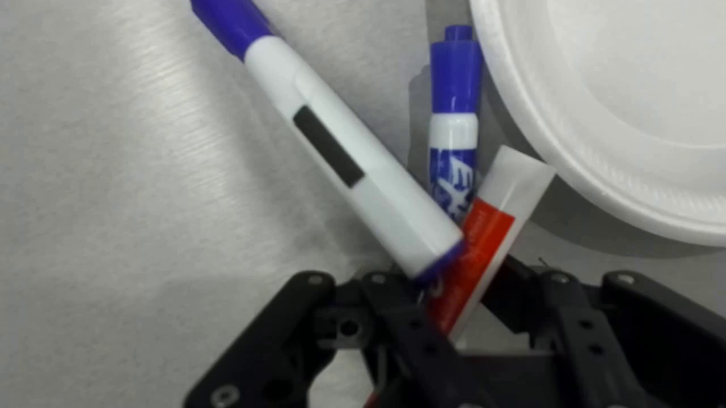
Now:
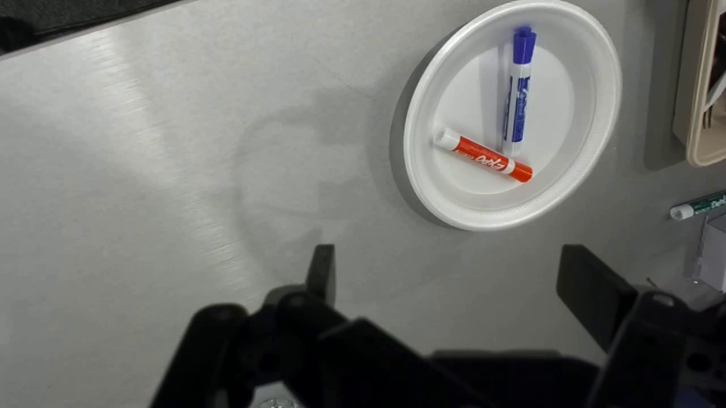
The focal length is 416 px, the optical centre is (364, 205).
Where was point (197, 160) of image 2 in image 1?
[46, 90]
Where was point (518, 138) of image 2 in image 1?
out of view
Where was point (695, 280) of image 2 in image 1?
out of view
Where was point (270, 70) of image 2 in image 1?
out of view
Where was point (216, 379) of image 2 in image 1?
on the gripper
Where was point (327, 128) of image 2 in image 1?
out of view
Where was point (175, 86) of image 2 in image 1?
out of view
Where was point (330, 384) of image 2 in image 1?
on the gripper
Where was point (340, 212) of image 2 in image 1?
hidden
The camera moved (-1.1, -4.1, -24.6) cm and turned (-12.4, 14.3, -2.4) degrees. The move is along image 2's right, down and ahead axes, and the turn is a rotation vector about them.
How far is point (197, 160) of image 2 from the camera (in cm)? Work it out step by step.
Match in image 1: (46, 90)
Lens distortion: small
Corrected for the turn = (46, 90) rotated by (12.4, -14.3, 2.4) degrees = (-209, -92)
Parallax in x = -209 - 197 = -406 px
Pixels from centre = -209 - 364 = -573 px
Depth = (focal length * move right - pixels from centre * move ahead) / parallax = (416 * (-1.1) - (-573) * (-24.6)) / (-406) = (-457.6 - 14095.8) / (-406) = -14553.4 / (-406) = 35.8 cm
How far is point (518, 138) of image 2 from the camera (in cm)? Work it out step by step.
Match in image 1: out of view, so can't triangulate
Depth: about 40.9 cm
